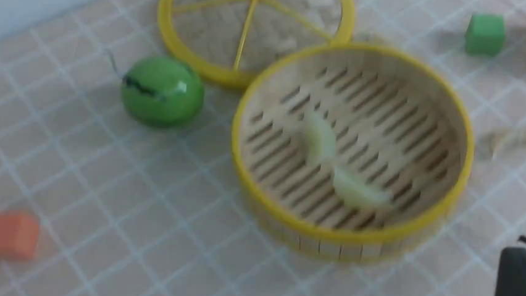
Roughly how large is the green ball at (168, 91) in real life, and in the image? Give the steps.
Actual span ≈ 7.6 cm
Edges: (121, 90), (203, 93)
Span in pixels = √((203 - 121)² + (93 - 90)²) = 82 px
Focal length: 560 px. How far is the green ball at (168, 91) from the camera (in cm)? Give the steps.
Depth = focal length · actual span / span in pixels = 560 · 7.6 / 82 = 51.9 cm
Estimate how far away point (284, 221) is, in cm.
46.6
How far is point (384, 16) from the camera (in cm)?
67.7
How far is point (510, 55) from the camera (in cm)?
65.1
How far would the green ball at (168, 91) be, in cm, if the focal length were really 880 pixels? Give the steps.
Depth = focal length · actual span / span in pixels = 880 · 7.6 / 82 = 81.6 cm
